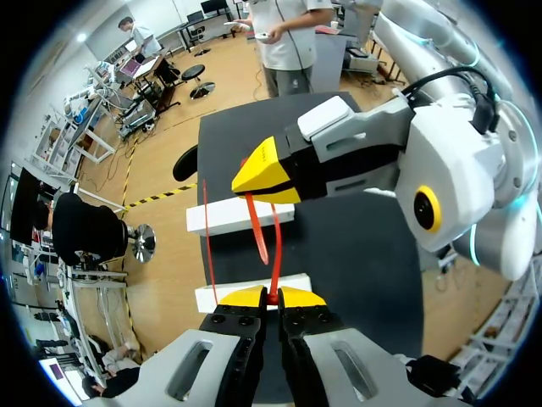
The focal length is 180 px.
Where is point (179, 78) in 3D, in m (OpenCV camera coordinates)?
(-1.563, -2.157, 2.047)

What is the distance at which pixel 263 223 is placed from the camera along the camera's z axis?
0.488m

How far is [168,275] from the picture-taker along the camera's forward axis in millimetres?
1276

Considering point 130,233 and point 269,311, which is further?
point 130,233

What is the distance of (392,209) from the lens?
500 millimetres

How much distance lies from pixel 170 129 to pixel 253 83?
1.138m

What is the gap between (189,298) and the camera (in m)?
1.210

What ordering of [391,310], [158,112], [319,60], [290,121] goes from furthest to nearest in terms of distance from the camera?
[158,112] > [319,60] > [290,121] > [391,310]

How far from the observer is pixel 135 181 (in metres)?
1.586

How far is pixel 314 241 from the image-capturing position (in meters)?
0.500

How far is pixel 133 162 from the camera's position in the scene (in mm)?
1675

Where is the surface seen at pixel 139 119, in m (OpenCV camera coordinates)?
(-1.827, -1.208, 1.671)

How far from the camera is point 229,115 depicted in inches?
26.09

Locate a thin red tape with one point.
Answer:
(277, 251)

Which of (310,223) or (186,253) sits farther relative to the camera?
(186,253)

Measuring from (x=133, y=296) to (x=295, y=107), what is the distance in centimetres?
210.0

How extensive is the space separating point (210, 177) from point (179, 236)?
3.377 feet

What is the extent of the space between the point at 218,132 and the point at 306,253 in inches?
21.75
